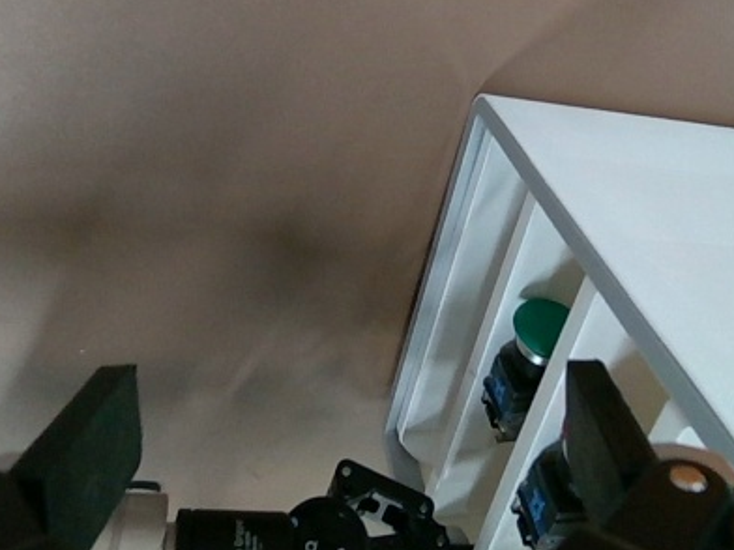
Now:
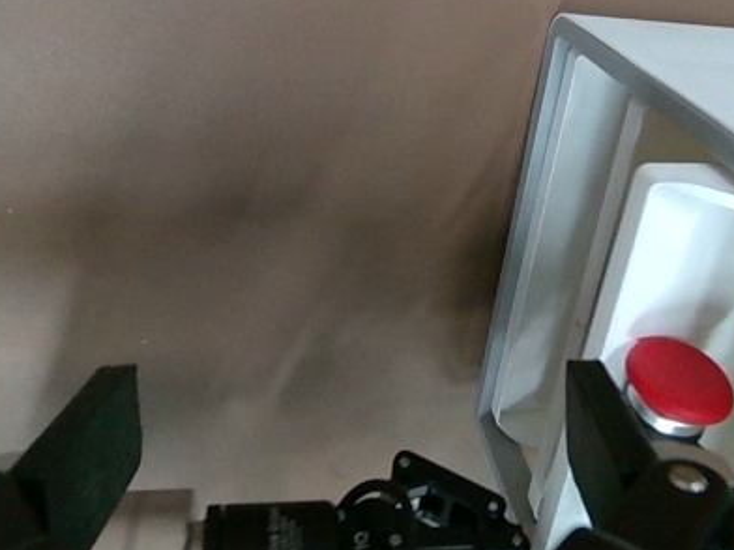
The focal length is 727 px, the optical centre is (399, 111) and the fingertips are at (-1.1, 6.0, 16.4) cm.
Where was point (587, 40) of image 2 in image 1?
[499, 126]
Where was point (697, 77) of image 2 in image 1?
[580, 179]
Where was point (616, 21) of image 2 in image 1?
[529, 105]
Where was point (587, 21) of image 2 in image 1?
[502, 105]
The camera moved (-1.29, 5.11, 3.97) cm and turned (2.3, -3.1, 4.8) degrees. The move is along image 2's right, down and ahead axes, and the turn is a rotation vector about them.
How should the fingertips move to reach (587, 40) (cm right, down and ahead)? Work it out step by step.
Match in image 1: (499, 126)
Lens distortion: small
With the camera's turn undone = (499, 126) rotated by (-2.3, 3.1, -4.8) degrees = (542, 145)
Parallax in y = 145 - 40 = 105 px
Pixels from centre = 145 - 111 = 34 px
Depth = (focal length * move down - pixels from centre * move ahead) / parallax = (727 * 5.11 - 34 * 3.97) / 105 = (3714.97 - 134.98) / 105 = 3579.99 / 105 = 34.1 cm
Right of the camera = (x - centre x) * depth / focal length = (587 - 399) * 34.1 / 727 = 8.8 cm
Down from the camera = (y - centre y) * depth / focal length = (40 - 111) * 34.1 / 727 = -3.3 cm
Offset = (right, down, depth) - fingertips = (8.8, -3.3, 34.1) - (-1.1, 6.0, 16.4) = (9.9, -9.3, 17.7) cm
Would closing now pinch that exact spot? no
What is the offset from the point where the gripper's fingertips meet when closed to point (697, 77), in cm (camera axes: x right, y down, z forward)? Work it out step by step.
Match in image 1: (580, 179)
Lens distortion: small
With the camera's turn undone = (580, 179) rotated by (-2.3, 3.1, -4.8) degrees = (630, 192)
Parallax in y = 192 - 77 = 115 px
Pixels from centre = 192 - 111 = 81 px
Depth = (focal length * move down - pixels from centre * move ahead) / parallax = (727 * 5.11 - 81 * 3.97) / 115 = (3714.97 - 321.57) / 115 = 3393.4 / 115 = 29.5 cm
Right of the camera = (x - centre x) * depth / focal length = (697 - 399) * 29.5 / 727 = 12.1 cm
Down from the camera = (y - centre y) * depth / focal length = (77 - 111) * 29.5 / 727 = -1.4 cm
Offset = (right, down, depth) - fingertips = (12.1, -1.4, 29.5) - (-1.1, 6.0, 16.4) = (13.2, -7.4, 13.1) cm
Would closing now pinch that exact spot? no
